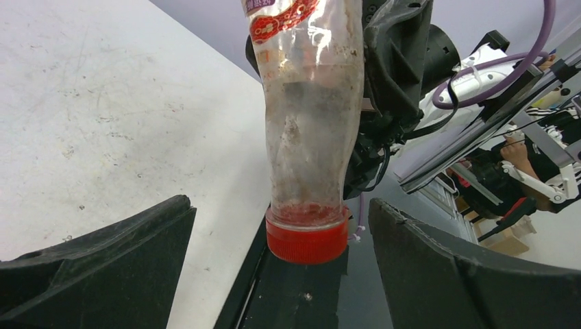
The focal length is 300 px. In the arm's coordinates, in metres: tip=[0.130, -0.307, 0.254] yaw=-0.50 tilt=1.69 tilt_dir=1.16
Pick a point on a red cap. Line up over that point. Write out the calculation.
Red cap: at (305, 240)
Where the gripper would land: (278, 201)
Gap right in the image ≈ 0.006 m
Gap up in the image ≈ -0.028 m
Image right, in the arm's axes = (cos(yaw), sin(yaw)) = (cos(-0.50), sin(-0.50)) = (0.878, -0.479)
Image up, in the arm's axes = (-sin(yaw), cos(yaw)) = (0.479, 0.878)
Move = gap right · image right + gap up · image up = 0.006 · (0.878, -0.479) + (-0.028) · (0.479, 0.878) = (-0.008, -0.027) m
New position = tip + move = (0.130, -0.307) + (-0.008, -0.027) = (0.122, -0.334) m
Length of the move = √((-0.008)² + (-0.027)²) = 0.028 m
Lined up already (within 0.02 m)? 0.028 ≥ 0.02, so no
